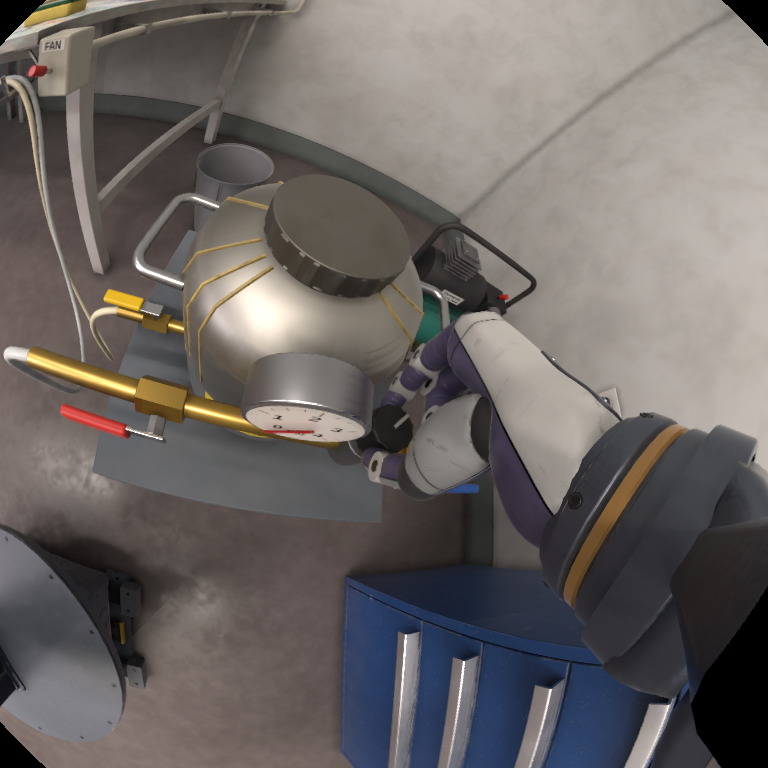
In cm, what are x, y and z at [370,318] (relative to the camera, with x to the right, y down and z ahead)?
(-0.9, -4.6, 21.2)

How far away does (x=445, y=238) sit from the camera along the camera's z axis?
1.582m

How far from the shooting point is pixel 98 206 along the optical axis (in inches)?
16.97

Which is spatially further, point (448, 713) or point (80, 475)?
point (80, 475)

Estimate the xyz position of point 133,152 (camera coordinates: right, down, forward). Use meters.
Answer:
(-1.064, -0.983, 0.726)

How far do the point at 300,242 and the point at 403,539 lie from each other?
89.3 cm

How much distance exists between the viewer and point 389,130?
1.076 meters

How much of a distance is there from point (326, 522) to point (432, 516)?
36.4 cm

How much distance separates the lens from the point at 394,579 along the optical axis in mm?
705

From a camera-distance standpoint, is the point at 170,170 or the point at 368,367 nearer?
the point at 368,367

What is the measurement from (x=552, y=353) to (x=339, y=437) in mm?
925

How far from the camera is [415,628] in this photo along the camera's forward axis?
44.7cm

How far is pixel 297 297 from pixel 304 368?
8.6 cm

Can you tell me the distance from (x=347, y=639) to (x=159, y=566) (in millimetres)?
511

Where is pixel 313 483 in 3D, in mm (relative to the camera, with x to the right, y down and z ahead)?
(-89, 126, 368)

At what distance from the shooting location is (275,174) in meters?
1.085

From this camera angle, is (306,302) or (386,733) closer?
(306,302)

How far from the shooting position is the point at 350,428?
5.38 inches

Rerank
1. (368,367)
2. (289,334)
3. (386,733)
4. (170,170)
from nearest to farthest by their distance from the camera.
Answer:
(289,334) → (368,367) → (386,733) → (170,170)

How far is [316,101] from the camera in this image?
3.042ft

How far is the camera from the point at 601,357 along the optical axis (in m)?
0.720

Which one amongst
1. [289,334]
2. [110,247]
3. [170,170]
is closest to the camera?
[289,334]

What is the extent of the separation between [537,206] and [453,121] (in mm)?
546
